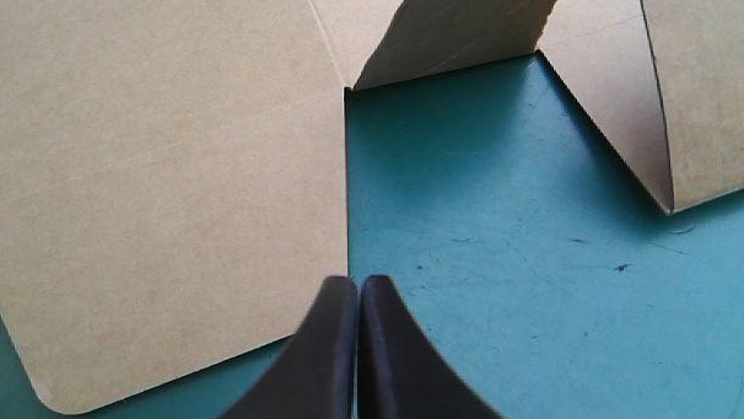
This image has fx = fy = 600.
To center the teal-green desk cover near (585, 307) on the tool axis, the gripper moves 0.090 m right and 0.064 m down.
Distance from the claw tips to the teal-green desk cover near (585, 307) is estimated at 0.148 m.
